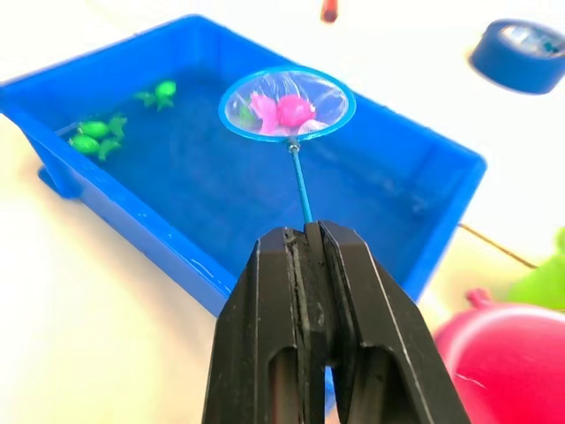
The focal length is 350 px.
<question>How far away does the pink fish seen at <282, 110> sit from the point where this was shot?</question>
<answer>18.8 cm</answer>
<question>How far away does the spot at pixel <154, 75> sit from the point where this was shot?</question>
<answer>33.2 cm</answer>
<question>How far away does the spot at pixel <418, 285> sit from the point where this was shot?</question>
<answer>18.8 cm</answer>
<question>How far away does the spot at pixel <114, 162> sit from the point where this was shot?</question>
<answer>28.5 cm</answer>
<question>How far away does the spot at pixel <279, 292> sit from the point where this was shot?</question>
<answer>6.2 cm</answer>
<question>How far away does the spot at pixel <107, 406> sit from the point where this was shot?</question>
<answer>19.9 cm</answer>
